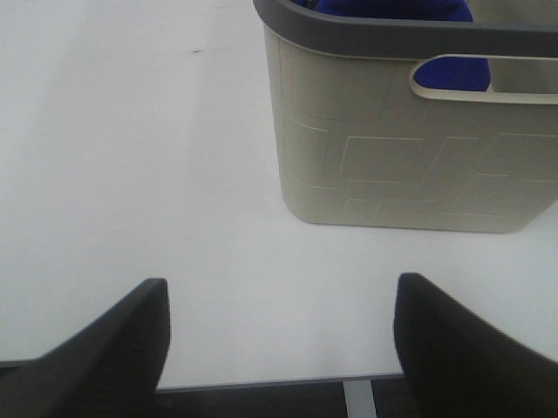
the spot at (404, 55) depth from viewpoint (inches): 8.1
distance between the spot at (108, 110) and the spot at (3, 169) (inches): 4.3
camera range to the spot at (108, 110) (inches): 17.5
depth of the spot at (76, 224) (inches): 14.8
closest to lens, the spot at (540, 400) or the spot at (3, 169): spot at (540, 400)
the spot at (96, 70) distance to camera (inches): 18.6
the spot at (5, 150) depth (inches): 16.4
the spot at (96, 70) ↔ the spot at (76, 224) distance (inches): 7.4
